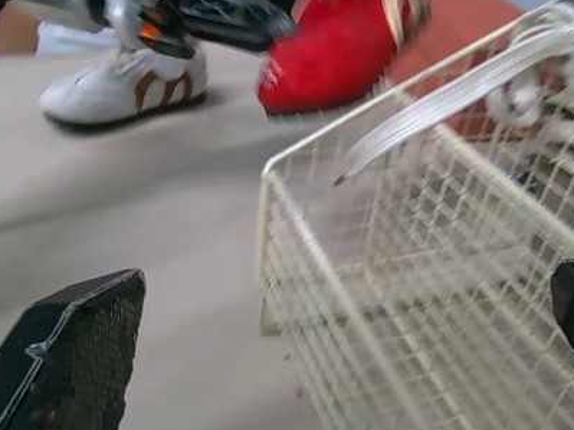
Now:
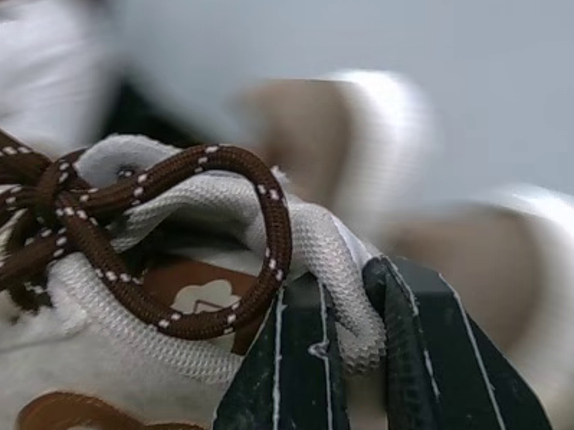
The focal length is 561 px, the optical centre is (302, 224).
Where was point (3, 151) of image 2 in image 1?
moved
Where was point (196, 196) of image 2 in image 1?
moved
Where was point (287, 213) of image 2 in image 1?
moved
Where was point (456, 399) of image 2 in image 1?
on the gripper
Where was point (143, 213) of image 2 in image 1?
moved
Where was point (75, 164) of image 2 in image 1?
on the gripper
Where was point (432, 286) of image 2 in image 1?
on the gripper
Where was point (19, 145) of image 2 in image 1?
moved
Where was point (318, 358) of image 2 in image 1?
on the gripper
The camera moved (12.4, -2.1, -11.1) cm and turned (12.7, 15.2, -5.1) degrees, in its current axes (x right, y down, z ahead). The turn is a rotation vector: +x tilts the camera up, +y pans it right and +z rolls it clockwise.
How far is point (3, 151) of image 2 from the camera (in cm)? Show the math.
Same point in image 1: it moved, so can't triangulate
Depth ≈ 10.6 cm
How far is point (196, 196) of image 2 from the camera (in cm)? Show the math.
Same point in image 1: it moved, so can't triangulate
Depth ≈ 9.5 cm
